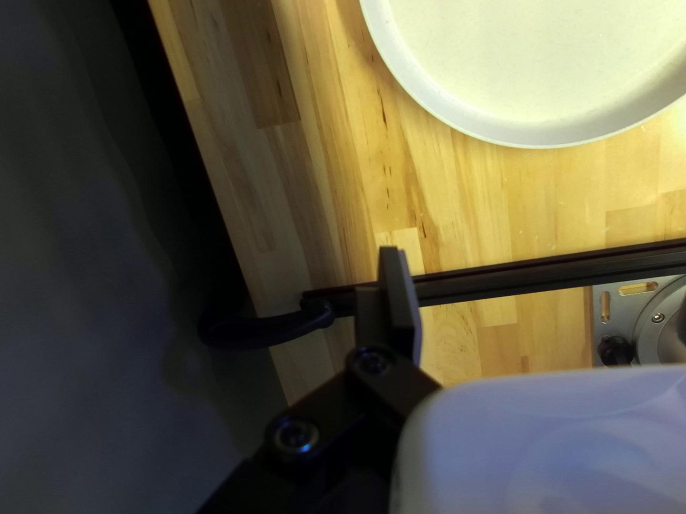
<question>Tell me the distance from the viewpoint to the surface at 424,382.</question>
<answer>9.7 centimeters</answer>
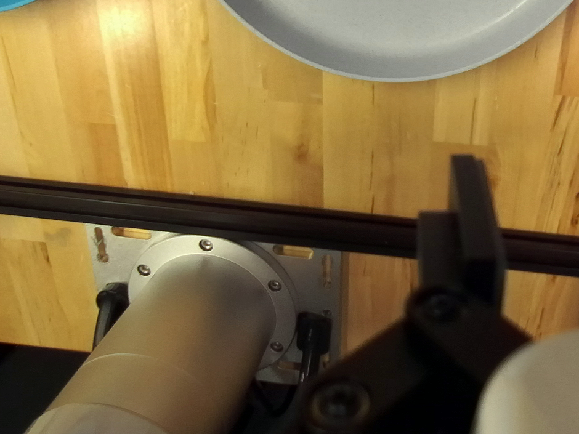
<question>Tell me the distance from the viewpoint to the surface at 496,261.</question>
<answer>10.5 centimeters</answer>
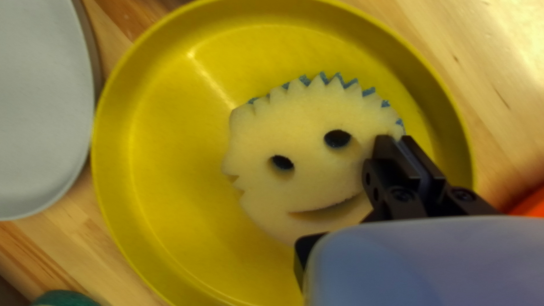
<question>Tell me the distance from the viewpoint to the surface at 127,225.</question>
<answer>23.8 centimeters</answer>
